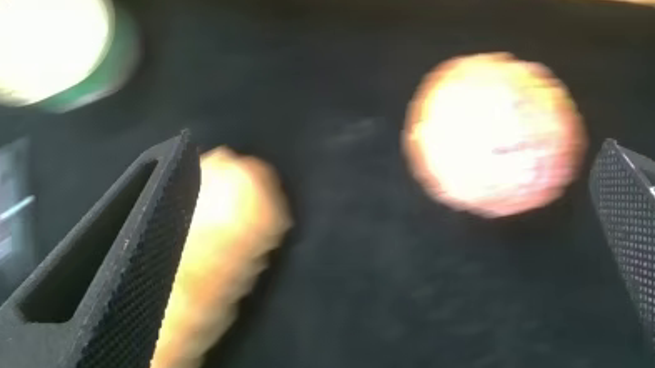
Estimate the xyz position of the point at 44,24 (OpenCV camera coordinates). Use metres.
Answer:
(-0.147, -0.083, 0.288)

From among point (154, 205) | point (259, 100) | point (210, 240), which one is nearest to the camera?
point (154, 205)

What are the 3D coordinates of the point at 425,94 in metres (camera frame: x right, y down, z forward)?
(0.053, -0.048, 0.289)

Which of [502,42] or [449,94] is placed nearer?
[449,94]

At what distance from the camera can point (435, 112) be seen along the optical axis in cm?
25.4

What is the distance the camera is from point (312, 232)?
295mm

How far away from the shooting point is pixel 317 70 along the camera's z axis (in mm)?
299

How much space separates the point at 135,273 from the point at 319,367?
0.208m

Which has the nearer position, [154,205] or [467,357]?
[154,205]

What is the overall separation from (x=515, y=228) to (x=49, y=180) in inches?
10.42

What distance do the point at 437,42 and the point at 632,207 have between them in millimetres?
201

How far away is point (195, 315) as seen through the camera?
27.2 cm

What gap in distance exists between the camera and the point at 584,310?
0.885 ft

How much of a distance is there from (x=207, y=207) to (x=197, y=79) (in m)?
0.081

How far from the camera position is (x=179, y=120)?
0.310m

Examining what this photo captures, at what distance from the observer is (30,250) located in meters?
0.319

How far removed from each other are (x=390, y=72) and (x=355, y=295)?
0.122 m

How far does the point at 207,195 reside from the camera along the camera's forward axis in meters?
0.275

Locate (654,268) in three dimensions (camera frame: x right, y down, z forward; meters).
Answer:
(0.060, 0.016, 0.097)

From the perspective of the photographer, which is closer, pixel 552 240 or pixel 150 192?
pixel 150 192

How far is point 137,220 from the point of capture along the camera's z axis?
10.8 centimetres

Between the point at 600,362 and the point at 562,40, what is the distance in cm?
16.7

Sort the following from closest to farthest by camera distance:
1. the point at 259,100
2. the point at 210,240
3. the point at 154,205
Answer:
the point at 154,205 < the point at 210,240 < the point at 259,100
